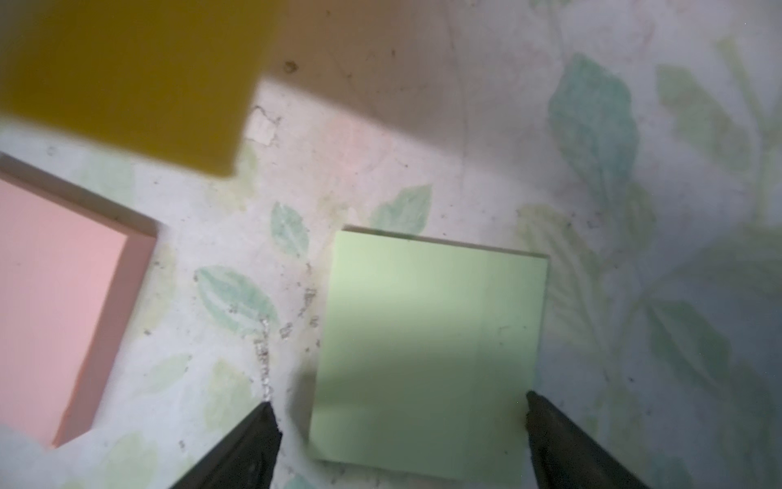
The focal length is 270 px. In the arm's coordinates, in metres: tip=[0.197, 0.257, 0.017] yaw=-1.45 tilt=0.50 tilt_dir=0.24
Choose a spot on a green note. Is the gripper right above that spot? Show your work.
Green note: pixel (433, 330)
Going straight down, the gripper lands at: (397, 398)
Offset right in the image ≈ 0.013 m
Offset up in the image ≈ 0.024 m
Image right, in the arm's axes = (cos(yaw), sin(yaw)) = (cos(-1.45), sin(-1.45)) = (0.121, -0.993)
Image up, in the arm's axes = (-sin(yaw), cos(yaw)) = (0.993, 0.121)
Move = offset right * image right + offset up * image up = 0.013 * (0.121, -0.993) + 0.024 * (0.993, 0.121) = (0.025, -0.010) m
Goal = tip + move = (0.197, 0.257) + (0.025, -0.010) = (0.222, 0.247) m
Length of the move = sqrt(0.025^2 + (-0.010)^2) = 0.027 m
Lined up (within 0.02 m)? 0.027 >= 0.02, so no
